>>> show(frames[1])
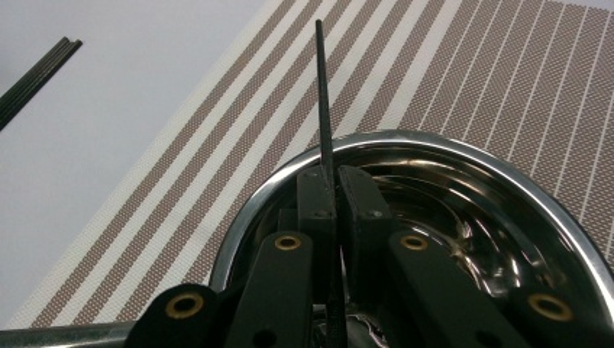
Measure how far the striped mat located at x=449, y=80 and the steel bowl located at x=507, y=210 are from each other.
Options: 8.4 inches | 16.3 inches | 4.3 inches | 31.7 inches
4.3 inches

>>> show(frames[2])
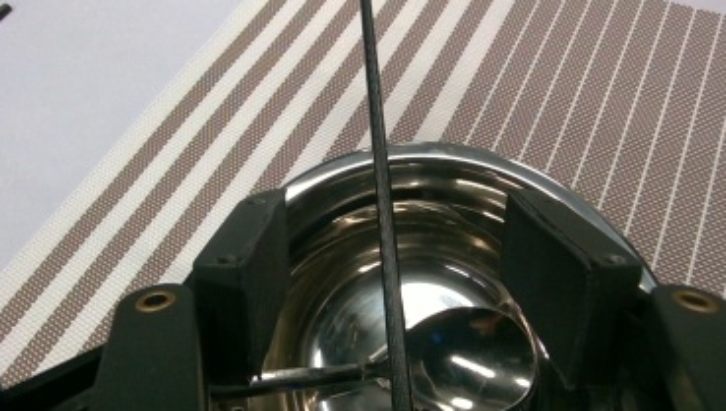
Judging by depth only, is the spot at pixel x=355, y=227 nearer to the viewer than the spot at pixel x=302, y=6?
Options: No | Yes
Yes

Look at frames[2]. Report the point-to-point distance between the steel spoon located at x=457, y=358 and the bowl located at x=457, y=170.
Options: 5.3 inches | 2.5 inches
2.5 inches

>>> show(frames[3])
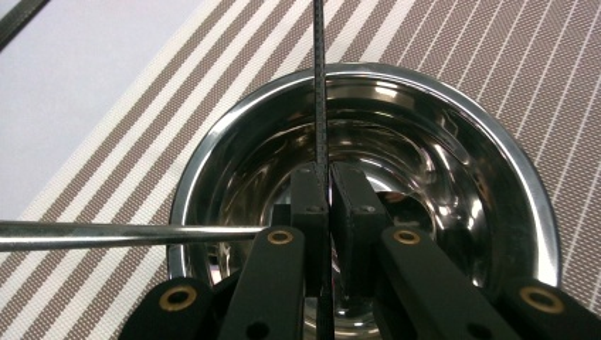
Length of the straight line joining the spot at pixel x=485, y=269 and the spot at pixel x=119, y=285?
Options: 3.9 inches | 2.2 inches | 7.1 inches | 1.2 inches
7.1 inches

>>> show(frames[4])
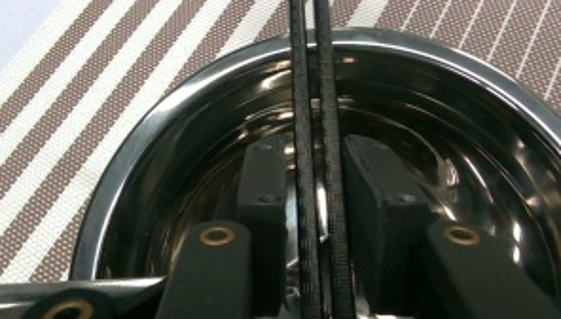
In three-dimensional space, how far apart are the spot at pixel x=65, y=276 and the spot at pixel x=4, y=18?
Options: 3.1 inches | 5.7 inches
5.7 inches

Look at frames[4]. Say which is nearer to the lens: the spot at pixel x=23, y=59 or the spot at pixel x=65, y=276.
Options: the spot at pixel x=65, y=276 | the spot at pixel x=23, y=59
the spot at pixel x=65, y=276

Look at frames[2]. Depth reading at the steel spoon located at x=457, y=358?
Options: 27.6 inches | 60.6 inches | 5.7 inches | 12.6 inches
5.7 inches

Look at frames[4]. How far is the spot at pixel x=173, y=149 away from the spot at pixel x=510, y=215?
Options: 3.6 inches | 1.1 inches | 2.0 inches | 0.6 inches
3.6 inches

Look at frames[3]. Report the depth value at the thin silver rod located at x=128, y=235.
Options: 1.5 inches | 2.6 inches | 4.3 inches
4.3 inches

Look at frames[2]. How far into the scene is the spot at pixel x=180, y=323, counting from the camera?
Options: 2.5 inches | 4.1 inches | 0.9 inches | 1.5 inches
2.5 inches

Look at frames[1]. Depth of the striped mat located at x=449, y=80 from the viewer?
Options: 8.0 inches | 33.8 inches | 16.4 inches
8.0 inches

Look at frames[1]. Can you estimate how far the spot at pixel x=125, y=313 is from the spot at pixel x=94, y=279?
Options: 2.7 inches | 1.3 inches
1.3 inches

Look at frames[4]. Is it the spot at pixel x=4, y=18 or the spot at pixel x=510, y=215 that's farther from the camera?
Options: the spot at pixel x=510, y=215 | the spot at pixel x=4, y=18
the spot at pixel x=4, y=18

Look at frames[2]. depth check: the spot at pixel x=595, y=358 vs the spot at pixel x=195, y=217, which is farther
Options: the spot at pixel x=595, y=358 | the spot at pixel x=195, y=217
the spot at pixel x=195, y=217

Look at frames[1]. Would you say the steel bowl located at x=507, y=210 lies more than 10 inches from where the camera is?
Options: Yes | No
No

